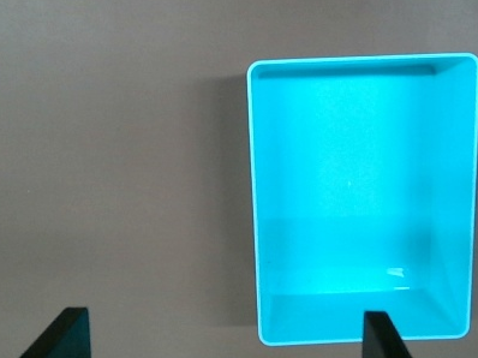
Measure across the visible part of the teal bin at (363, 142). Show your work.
True span ≈ 26.3 cm
Edge pixels: (254, 203), (475, 195)
Span in the image = √((475 - 254)² + (203 - 195)²) = 221 px
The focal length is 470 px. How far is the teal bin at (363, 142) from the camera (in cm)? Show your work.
Depth = focal length · true span / span in the image = 470 · 26.3 / 221 = 55.9 cm
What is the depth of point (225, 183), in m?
0.599
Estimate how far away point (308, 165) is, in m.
0.597
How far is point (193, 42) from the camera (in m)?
0.568
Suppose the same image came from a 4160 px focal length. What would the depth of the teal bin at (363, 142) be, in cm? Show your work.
Depth = focal length · true span / span in the image = 4160 · 26.3 / 221 = 495.1 cm
